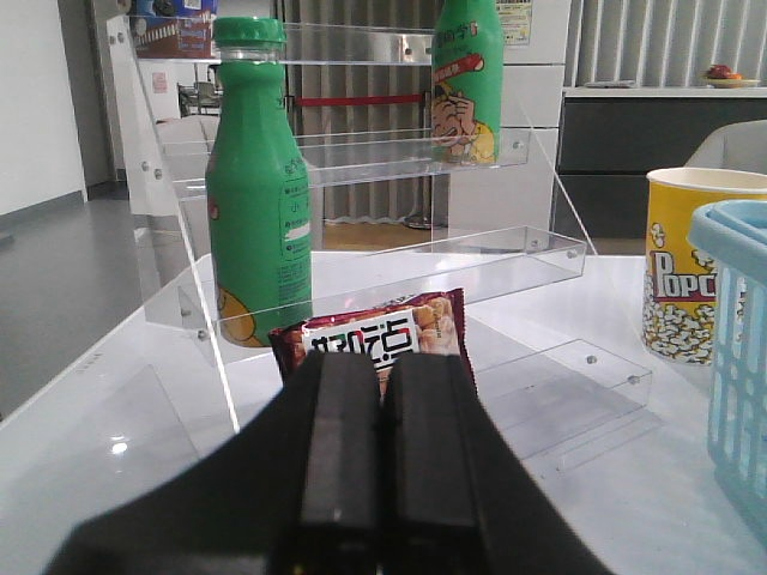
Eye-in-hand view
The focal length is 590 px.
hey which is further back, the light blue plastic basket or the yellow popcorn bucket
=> The yellow popcorn bucket.
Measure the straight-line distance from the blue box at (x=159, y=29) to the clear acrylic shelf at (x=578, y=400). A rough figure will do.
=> Roughly 450mm.
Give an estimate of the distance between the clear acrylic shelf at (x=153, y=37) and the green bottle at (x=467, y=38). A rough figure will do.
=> Roughly 251mm.
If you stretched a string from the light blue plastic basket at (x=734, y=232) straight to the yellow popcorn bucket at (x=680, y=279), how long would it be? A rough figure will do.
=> Roughly 234mm.
